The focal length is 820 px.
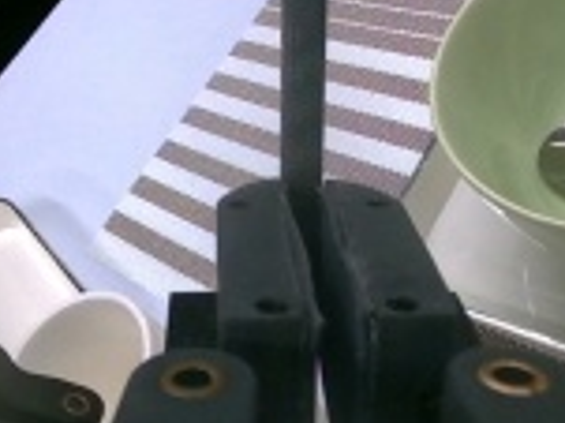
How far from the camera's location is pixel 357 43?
15.16 inches

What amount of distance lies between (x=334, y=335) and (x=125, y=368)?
0.19 metres

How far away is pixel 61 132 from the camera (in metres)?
0.46

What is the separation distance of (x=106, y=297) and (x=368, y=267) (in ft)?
0.67

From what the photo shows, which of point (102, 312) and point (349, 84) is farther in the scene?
point (349, 84)

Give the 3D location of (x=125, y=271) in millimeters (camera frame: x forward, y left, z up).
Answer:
(374, 73, -28)

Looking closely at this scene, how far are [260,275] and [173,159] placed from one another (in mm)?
319

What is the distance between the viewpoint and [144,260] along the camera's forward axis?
1.223 feet

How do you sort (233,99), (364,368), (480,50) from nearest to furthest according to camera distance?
(364,368)
(480,50)
(233,99)

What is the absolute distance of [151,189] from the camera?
1.300 ft

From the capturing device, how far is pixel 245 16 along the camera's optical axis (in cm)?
43.6

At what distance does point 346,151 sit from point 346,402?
27.1cm

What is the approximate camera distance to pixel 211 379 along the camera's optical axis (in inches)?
2.87

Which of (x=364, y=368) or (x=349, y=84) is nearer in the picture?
(x=364, y=368)

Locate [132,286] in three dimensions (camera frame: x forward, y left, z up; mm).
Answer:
(367, 69, -34)

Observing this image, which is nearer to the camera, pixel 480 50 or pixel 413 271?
pixel 413 271

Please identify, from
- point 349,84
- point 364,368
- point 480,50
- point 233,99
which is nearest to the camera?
point 364,368

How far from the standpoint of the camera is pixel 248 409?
6.8cm

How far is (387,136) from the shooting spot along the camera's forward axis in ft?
1.14

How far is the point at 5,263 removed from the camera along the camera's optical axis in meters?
0.41

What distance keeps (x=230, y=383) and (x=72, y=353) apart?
22.4cm

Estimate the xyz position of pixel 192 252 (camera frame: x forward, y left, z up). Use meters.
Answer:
(0.362, 0.041, -0.018)
